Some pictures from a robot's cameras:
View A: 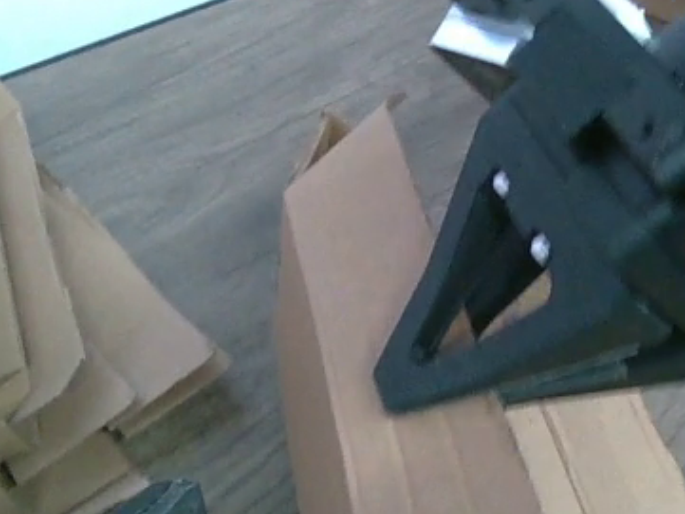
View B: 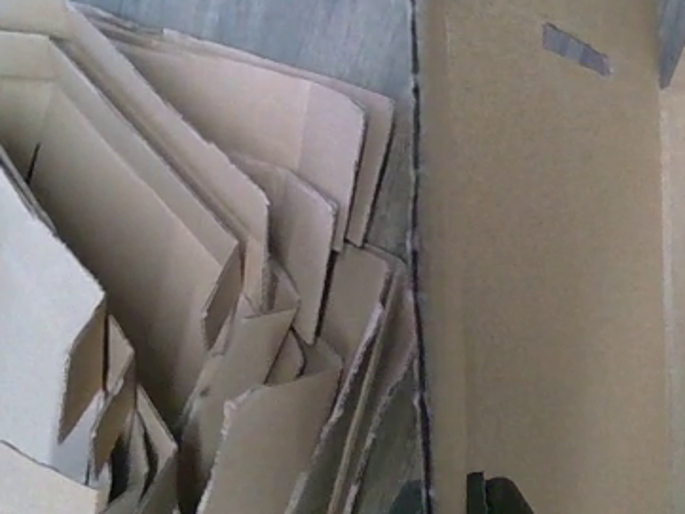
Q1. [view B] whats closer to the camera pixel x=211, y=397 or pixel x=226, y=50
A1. Pixel x=211, y=397

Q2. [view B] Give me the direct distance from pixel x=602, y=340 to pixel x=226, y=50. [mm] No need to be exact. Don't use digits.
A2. Two hundred fifty-four millimetres

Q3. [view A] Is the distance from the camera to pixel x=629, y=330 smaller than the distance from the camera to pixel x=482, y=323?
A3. Yes

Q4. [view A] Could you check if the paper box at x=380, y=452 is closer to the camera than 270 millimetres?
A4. Yes

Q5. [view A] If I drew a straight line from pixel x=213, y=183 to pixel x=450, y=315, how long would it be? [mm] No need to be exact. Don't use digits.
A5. Three hundred twenty millimetres

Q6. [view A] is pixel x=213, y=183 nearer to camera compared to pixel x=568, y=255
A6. No

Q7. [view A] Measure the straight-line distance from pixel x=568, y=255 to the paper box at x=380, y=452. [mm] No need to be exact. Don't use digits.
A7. Seventy millimetres

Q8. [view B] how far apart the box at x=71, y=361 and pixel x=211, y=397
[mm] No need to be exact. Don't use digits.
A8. Fifty-one millimetres

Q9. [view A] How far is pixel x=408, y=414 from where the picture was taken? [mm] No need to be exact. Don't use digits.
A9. One hundred eighty-three millimetres

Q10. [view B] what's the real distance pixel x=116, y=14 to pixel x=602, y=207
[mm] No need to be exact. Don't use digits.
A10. Three hundred fifty-three millimetres

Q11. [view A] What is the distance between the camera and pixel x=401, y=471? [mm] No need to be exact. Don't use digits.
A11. One hundred seventy-seven millimetres

